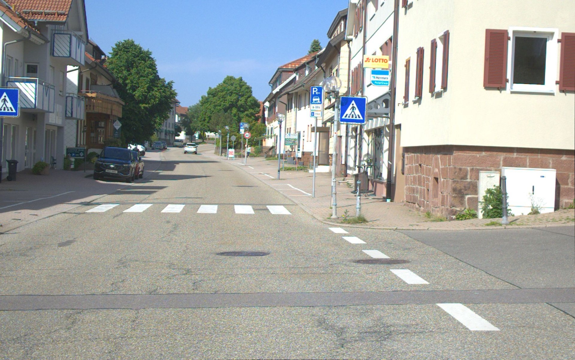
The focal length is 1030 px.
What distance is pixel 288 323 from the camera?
920 centimetres

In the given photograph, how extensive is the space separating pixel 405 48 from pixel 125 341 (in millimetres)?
24876

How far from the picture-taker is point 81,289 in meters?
11.5

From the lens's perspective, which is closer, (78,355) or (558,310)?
(78,355)

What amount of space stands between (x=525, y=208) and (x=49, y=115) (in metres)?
32.5

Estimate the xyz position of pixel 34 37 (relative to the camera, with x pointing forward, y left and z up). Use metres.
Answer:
(49.58, 12.12, 6.65)

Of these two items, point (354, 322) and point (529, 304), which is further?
point (529, 304)

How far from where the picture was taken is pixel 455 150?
23622 mm

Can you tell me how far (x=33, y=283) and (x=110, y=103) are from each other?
2258 inches

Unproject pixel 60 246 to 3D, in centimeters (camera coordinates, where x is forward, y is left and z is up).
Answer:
(1690, 371, -115)

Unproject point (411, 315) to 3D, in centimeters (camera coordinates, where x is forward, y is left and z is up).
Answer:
(962, -118, -130)

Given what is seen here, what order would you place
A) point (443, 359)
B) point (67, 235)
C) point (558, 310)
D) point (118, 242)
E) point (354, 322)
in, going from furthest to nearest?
point (67, 235) > point (118, 242) > point (558, 310) > point (354, 322) > point (443, 359)

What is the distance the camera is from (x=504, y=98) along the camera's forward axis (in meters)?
22.3

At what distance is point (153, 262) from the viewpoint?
47.4 ft

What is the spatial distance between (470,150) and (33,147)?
32.8 m

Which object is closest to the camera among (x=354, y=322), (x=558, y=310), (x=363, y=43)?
(x=354, y=322)

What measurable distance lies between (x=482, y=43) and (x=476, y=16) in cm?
59

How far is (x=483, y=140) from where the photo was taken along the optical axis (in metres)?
22.4

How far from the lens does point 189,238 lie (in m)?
18.5

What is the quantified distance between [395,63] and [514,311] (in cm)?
2355

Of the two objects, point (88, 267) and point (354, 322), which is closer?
point (354, 322)

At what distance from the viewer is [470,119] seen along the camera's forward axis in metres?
22.3

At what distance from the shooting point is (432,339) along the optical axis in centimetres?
831
